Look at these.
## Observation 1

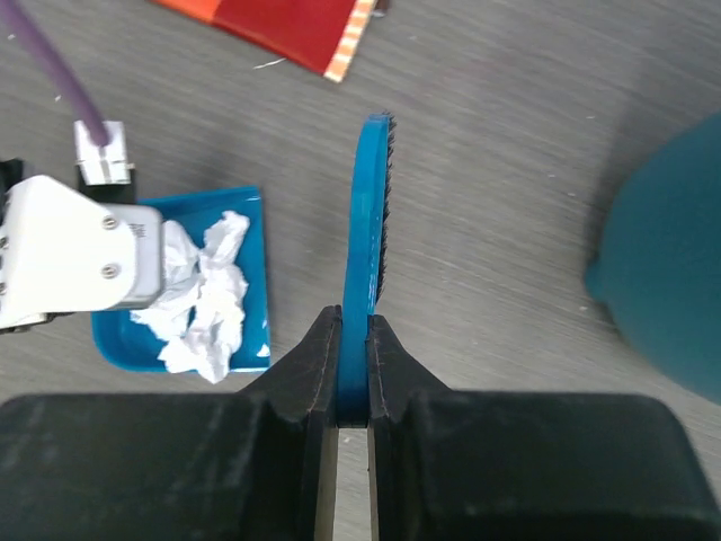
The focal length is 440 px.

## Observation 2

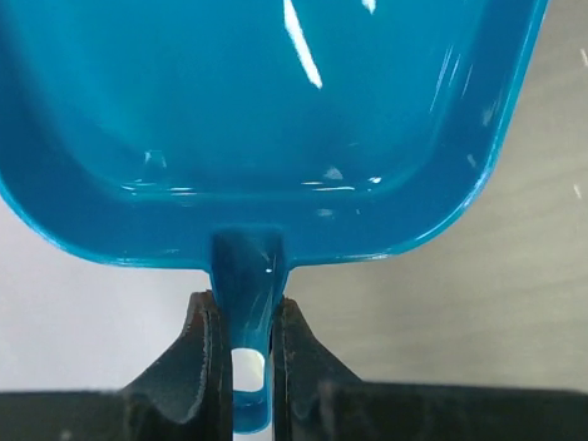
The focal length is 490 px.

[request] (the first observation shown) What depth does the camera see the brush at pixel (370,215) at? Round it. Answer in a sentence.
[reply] I'd say 5 inches.
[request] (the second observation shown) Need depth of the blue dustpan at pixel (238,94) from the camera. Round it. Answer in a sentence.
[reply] The depth is 5 inches.
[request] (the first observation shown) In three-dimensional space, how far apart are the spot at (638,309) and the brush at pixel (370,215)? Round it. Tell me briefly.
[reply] Around 9 inches.
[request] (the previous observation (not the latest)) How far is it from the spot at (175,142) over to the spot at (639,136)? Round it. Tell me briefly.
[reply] Estimated: 14 inches.
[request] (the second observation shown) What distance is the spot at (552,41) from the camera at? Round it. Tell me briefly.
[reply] Approximately 11 inches.
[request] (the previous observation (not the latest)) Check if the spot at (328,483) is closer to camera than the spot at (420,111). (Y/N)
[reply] Y
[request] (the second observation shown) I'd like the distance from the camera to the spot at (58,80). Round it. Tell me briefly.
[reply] 5 inches, roughly.
